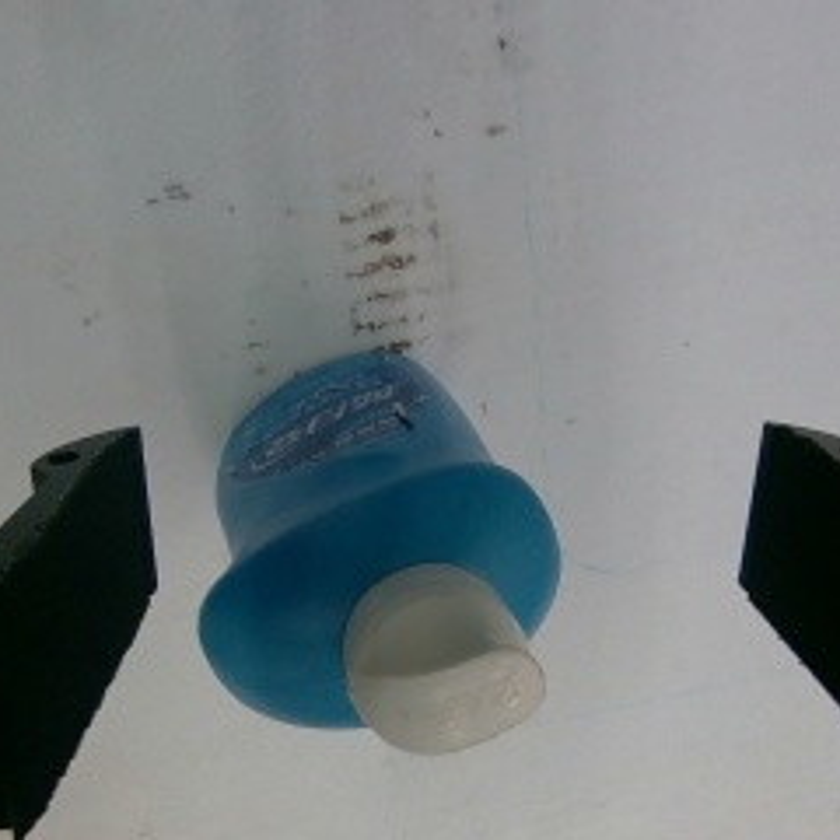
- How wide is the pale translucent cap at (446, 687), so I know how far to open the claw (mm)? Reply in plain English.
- Side to side, the width of the pale translucent cap at (446, 687) is about 32 millimetres.
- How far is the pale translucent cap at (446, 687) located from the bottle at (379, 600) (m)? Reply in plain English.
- Measured in 3D, the distance from the pale translucent cap at (446, 687) to the bottle at (379, 600) is 0.021 metres.
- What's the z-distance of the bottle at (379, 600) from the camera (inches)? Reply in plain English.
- The z-distance from the camera to the bottle at (379, 600) is 5.7 inches.
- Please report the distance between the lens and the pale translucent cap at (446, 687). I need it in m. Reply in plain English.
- In camera coordinates, the pale translucent cap at (446, 687) has a depth of 0.131 metres.
